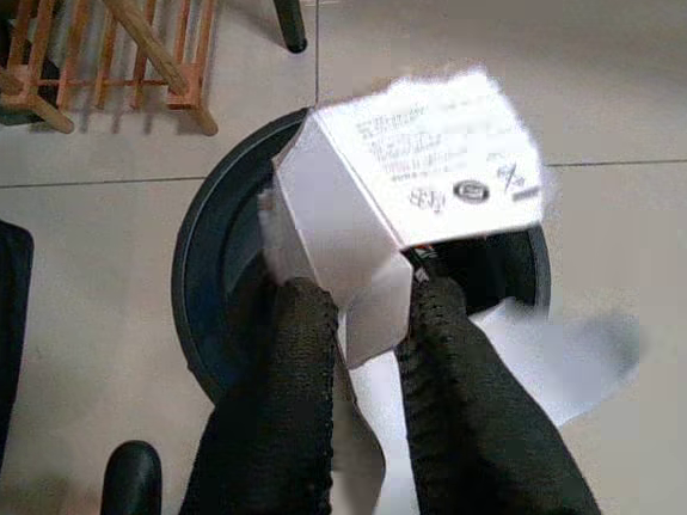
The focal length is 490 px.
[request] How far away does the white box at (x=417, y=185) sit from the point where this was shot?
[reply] 11.9 centimeters.
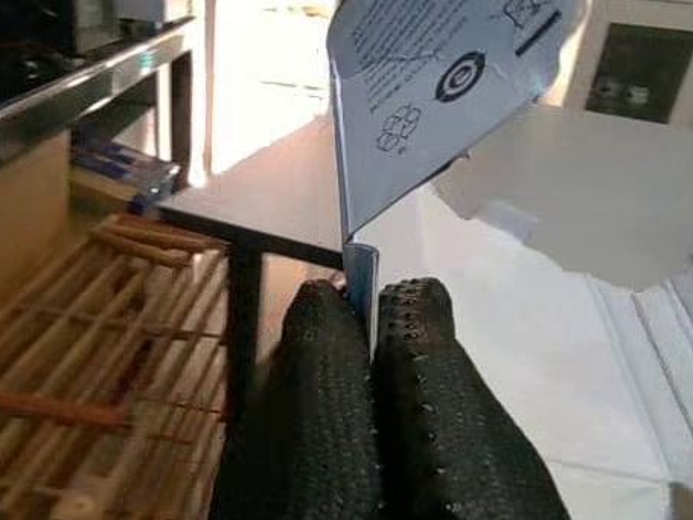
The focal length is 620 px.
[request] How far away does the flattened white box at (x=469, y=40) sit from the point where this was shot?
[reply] 9.7 centimeters.
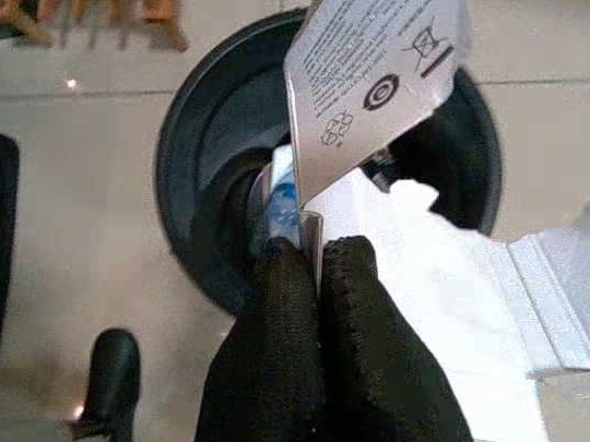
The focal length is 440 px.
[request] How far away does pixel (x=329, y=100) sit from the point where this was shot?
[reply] 10.6 centimeters.
